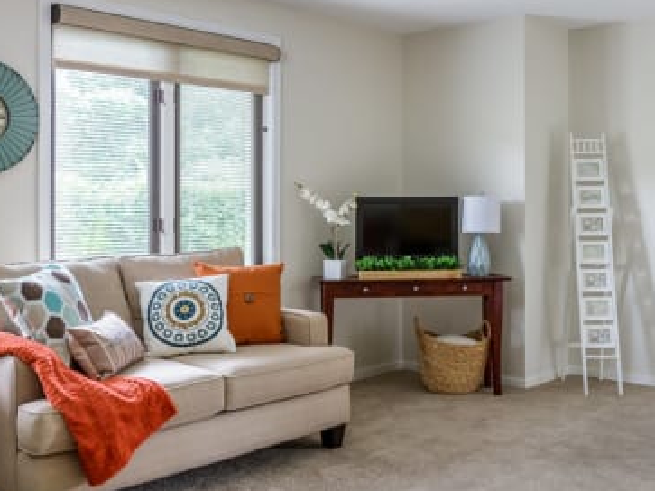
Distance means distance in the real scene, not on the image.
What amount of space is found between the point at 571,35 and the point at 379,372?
2.74 meters

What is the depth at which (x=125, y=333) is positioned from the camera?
11.3 feet

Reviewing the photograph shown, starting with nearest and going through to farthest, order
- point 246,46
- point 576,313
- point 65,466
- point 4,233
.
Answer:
point 65,466 → point 4,233 → point 246,46 → point 576,313

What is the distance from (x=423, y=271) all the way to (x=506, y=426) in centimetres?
116

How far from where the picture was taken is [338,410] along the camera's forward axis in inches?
159

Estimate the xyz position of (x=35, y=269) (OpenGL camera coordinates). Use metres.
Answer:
(-1.29, -0.11, -3.58)

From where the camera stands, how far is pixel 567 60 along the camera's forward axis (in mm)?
5878

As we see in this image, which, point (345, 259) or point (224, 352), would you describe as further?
point (345, 259)

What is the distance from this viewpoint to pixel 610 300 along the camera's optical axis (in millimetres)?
5583

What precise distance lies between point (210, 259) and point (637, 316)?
306 centimetres

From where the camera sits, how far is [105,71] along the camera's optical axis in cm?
423

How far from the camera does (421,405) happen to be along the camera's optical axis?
500 cm

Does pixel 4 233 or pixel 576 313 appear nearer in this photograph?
pixel 4 233

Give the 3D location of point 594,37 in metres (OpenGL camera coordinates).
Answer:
(1.84, 1.44, -5.78)

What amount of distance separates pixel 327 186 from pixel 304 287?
704mm

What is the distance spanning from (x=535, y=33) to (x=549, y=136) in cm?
70

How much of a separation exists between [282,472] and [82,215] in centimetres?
167

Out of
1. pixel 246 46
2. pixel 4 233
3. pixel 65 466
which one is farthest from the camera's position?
pixel 246 46

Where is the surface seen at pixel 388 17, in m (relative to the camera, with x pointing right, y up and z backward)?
(0.41, 1.52, -5.52)

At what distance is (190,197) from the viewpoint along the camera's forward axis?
4.76m

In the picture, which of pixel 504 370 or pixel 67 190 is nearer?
pixel 67 190

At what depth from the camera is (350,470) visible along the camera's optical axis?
3740 millimetres

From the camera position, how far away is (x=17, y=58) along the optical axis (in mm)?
3872
